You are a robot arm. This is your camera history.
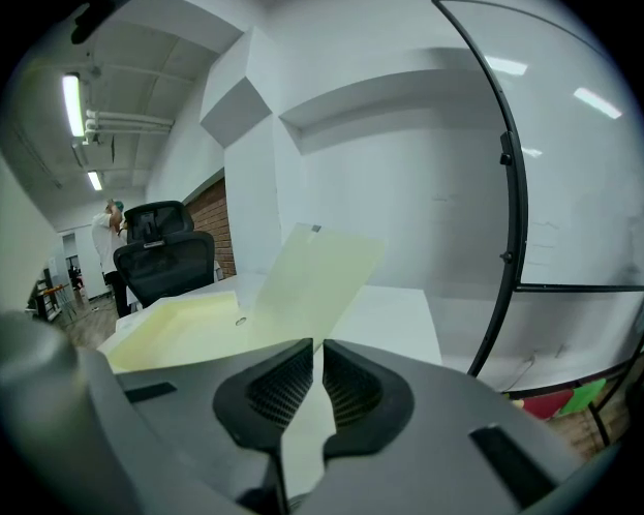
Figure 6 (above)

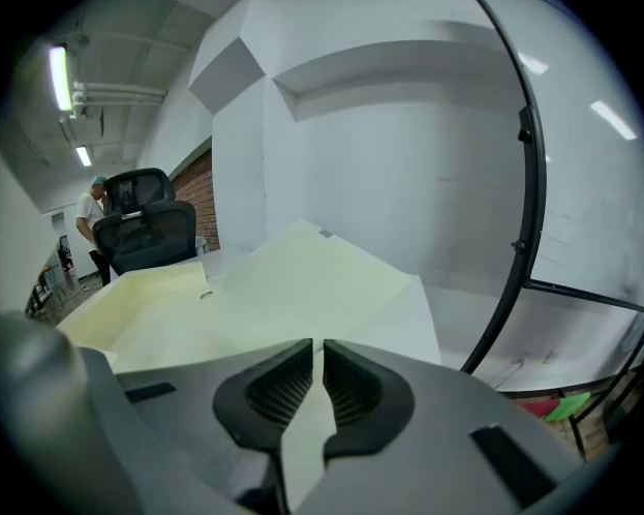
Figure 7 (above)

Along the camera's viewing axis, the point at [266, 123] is 44.6 centimeters out.
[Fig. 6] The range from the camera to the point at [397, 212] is 55.8 centimeters.
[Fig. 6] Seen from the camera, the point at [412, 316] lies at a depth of 30.3 centimeters.
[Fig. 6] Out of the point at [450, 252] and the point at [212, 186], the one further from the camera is the point at [212, 186].
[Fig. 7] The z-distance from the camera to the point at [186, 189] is 119.2 centimeters.
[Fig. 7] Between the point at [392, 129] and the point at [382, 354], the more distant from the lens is the point at [392, 129].
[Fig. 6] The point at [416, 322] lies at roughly 28.5 centimeters from the camera.
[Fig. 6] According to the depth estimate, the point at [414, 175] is 49.8 centimeters from the camera.
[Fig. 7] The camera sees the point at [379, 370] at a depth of 6.1 centimeters.
